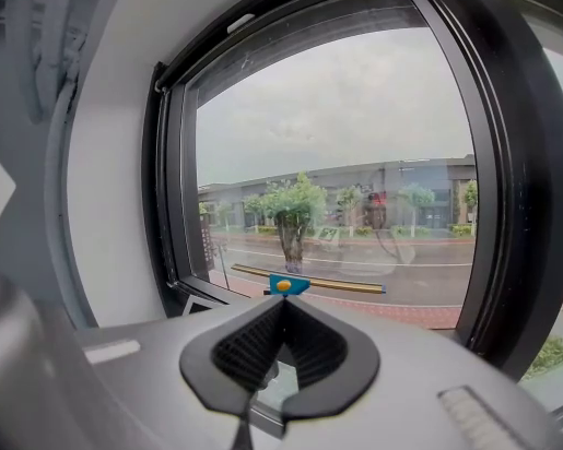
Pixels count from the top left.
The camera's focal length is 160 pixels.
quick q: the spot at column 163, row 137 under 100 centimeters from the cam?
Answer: yes
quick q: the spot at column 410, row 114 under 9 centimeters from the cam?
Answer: no
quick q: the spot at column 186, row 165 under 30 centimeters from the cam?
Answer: no
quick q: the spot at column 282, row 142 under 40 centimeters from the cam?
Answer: yes
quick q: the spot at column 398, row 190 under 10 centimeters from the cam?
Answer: no
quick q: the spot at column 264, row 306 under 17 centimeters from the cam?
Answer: yes
